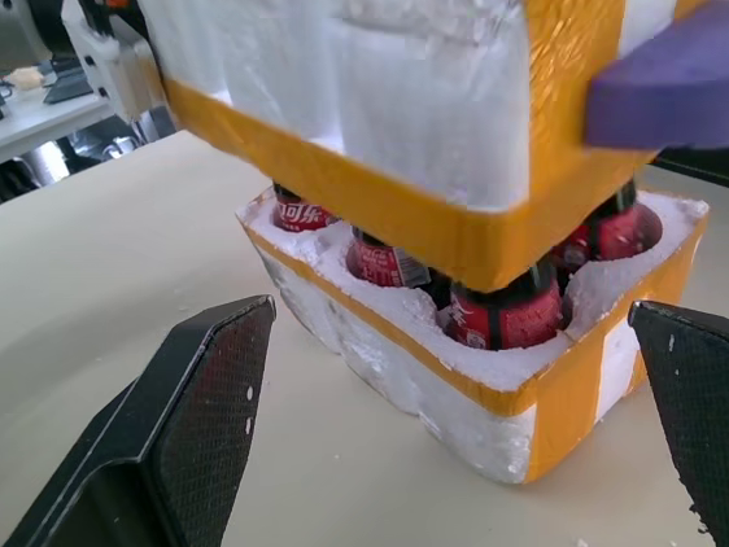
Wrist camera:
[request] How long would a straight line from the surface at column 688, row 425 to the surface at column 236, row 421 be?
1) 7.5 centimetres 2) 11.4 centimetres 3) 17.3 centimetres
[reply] 1)
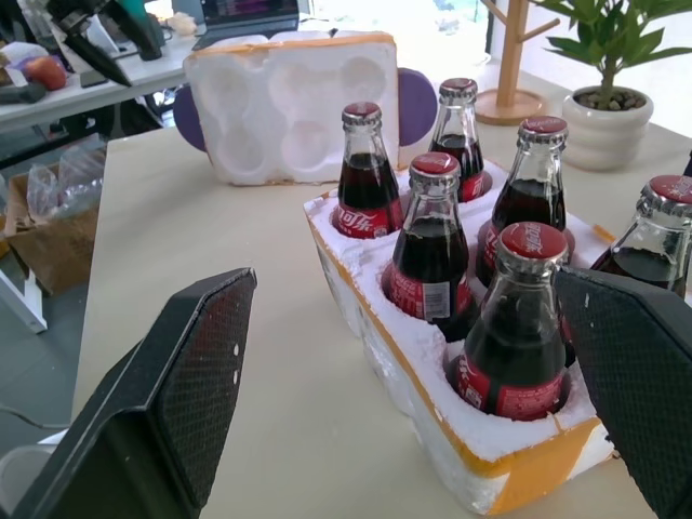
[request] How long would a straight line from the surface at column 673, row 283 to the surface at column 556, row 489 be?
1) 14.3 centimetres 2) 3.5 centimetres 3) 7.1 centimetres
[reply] 1)
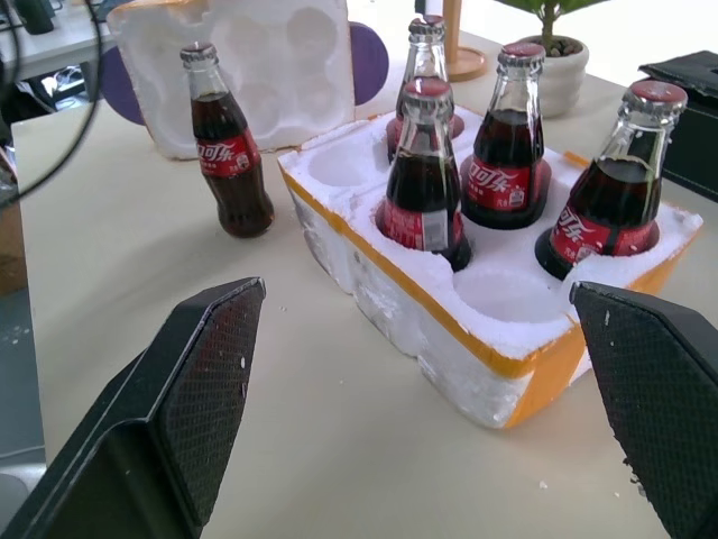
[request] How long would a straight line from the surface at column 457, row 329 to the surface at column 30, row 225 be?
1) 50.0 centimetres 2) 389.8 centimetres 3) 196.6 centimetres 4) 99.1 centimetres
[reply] 1)
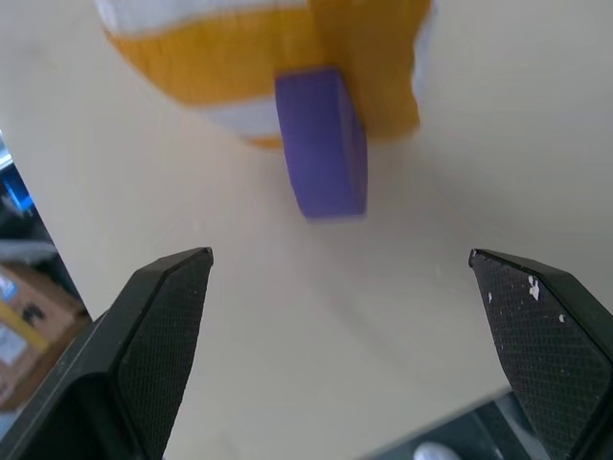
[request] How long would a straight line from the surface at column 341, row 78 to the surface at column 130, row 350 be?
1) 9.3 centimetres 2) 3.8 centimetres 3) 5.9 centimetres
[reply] 1)
